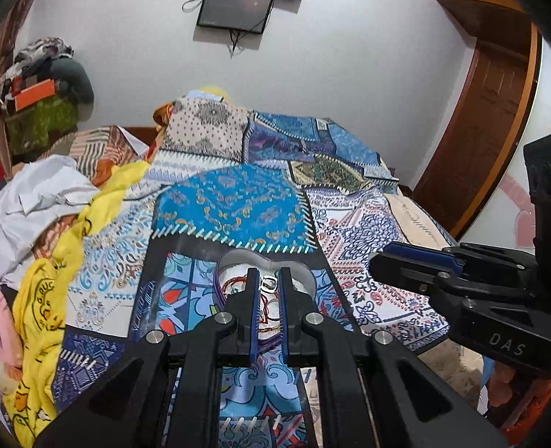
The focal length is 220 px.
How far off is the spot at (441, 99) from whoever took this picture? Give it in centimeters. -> 144.0
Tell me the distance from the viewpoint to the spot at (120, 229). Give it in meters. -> 0.228
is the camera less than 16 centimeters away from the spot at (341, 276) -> No
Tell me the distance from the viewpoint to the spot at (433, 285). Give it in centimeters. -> 9.2
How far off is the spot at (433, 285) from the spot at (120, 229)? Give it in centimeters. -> 30.6
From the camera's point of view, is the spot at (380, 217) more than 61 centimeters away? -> No
